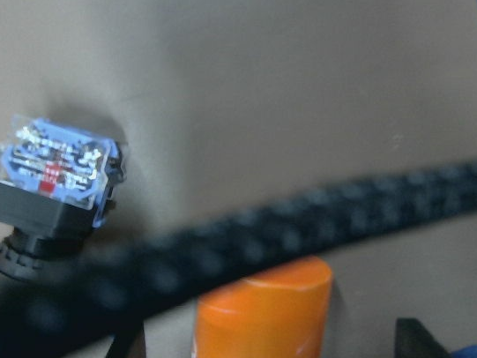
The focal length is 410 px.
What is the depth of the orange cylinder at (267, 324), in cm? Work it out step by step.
Physical size ≈ 4.3 cm
Opposite edges: (196, 324), (324, 324)
Size in pixels = 324 - 196 = 128 px
Depth = focal length × physical size / size in pixels = 410 × 4.3 / 128 = 13.8 cm
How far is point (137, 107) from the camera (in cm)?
16.1
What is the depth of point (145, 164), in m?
0.16
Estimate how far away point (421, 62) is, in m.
0.16
